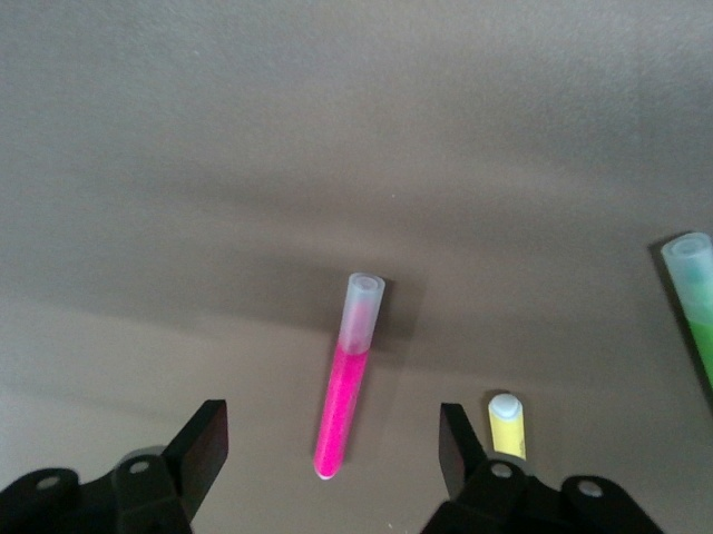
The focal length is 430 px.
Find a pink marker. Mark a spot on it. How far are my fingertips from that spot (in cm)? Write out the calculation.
Where the fingertips would meet: pixel (332, 434), depth ≈ 16.4 cm
Pink marker: pixel (347, 389), depth ≈ 21.2 cm
Forward = object depth − fingertip depth = 21.2 − 16.4 = 4.8 cm
Right of the fingertips ≈ 0.4 cm
Down from the fingertips ≈ -0.4 cm
Straight-line distance = √(forward² + right² + down²) = √(4.8² + 0.4² + (-0.4)²) = 4.8 cm
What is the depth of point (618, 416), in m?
0.208
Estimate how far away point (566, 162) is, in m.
0.154
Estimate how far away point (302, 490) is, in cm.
26.7
